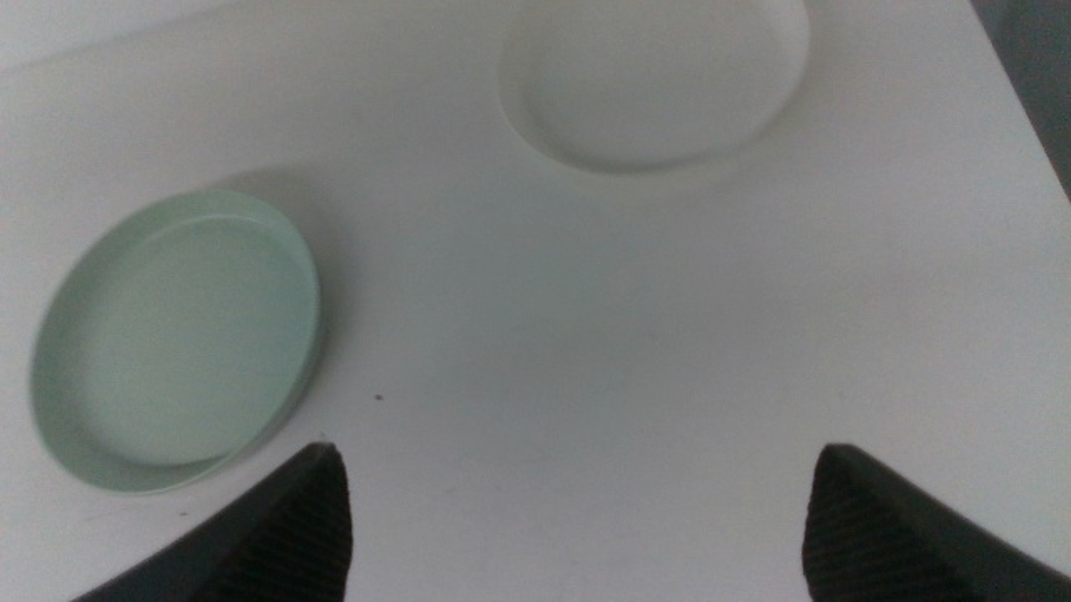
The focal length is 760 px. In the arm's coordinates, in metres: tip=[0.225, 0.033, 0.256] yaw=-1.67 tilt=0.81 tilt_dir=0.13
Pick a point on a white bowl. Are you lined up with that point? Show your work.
White bowl: at (658, 76)
Spot straight below the gripper: (684, 600)
Gap right in the picture ≈ 0.008 m (as if seen from straight overhead; perspective puts the point's pixel left of the landing spot)
Gap up in the picture ≈ 0.297 m
Picture right, in the arm's axes = (cos(yaw), sin(yaw)) = (cos(-1.67), sin(-1.67)) = (-0.099, -0.995)
Picture up, in the arm's axes = (-sin(yaw), cos(yaw)) = (0.995, -0.099)
Move = gap right × picture right + gap up × picture up = 0.008 × (-0.099, -0.995) + 0.297 × (0.995, -0.099) = (0.295, -0.037) m
Target = tip + move = (0.225, 0.033) + (0.295, -0.037) = (0.520, -0.004) m
Length of the move = √(0.295² + (-0.037)²) = 0.297 m
Lined up (within 0.02 m)? 0.297 ≥ 0.02, so no
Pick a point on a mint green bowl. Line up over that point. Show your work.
Mint green bowl: at (176, 340)
Spot straight below the gripper: (684, 600)
Gap right in the picture ≈ -0.296 m
Gap up in the picture ≈ 0.150 m
Picture right, in the arm's axes = (cos(yaw), sin(yaw)) = (cos(-1.67), sin(-1.67)) = (-0.099, -0.995)
Picture up, in the arm's axes = (-sin(yaw), cos(yaw)) = (0.995, -0.099)
Move = gap right × picture right + gap up × picture up = -0.296 × (-0.099, -0.995) + 0.150 × (0.995, -0.099) = (0.179, 0.280) m
Target = tip + move = (0.225, 0.033) + (0.179, 0.280) = (0.404, 0.313) m
Length of the move = √(0.179² + 0.280²) = 0.332 m
Lined up to begin with (within 0.02 m)? 0.332 ≥ 0.02, so no
